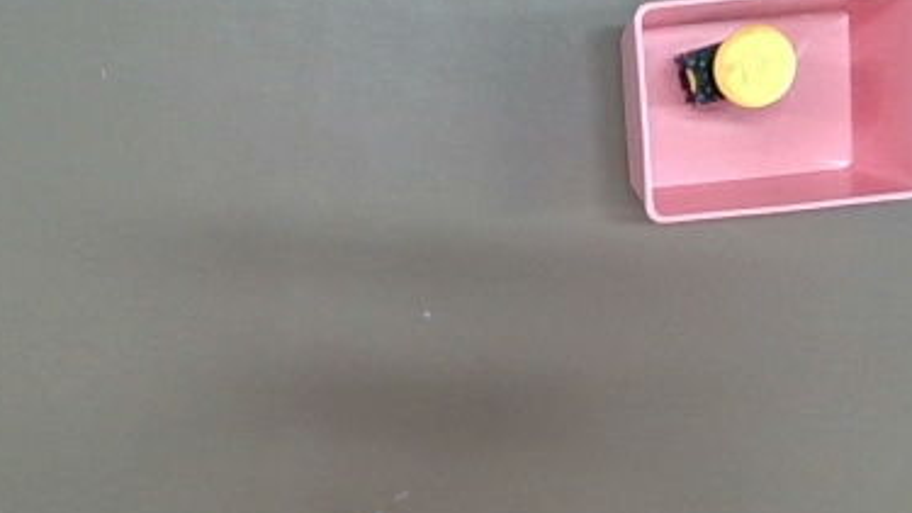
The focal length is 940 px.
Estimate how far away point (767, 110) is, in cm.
53.3
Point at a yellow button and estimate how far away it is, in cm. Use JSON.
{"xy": [755, 61], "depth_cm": 45.0}
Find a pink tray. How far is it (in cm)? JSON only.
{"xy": [845, 142], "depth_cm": 53.5}
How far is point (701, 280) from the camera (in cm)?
55.0
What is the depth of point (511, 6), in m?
0.524
